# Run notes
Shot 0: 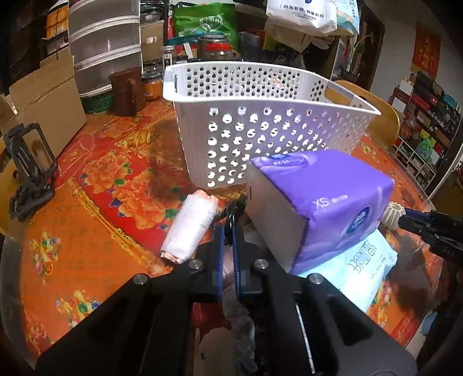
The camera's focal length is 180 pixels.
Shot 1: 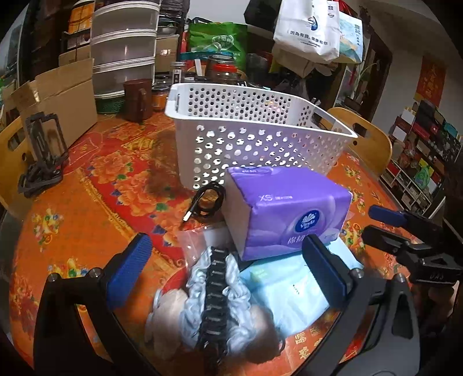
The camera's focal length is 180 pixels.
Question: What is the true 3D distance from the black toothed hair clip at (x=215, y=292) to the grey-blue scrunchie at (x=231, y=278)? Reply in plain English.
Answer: The real-world distance between the black toothed hair clip at (x=215, y=292) and the grey-blue scrunchie at (x=231, y=278) is approximately 21 millimetres.

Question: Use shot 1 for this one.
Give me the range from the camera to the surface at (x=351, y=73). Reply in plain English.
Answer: The camera's distance to the surface at (x=351, y=73) comes out to 1712 millimetres.

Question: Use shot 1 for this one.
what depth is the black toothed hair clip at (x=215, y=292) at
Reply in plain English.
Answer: Measured from the camera, the black toothed hair clip at (x=215, y=292) is 126 millimetres away.

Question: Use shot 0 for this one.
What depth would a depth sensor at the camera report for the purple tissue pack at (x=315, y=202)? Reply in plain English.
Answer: The purple tissue pack at (x=315, y=202) is at a depth of 104 millimetres.

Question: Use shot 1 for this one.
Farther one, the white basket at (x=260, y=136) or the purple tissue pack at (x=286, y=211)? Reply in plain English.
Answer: Between the white basket at (x=260, y=136) and the purple tissue pack at (x=286, y=211), the more distant from the lens is the white basket.

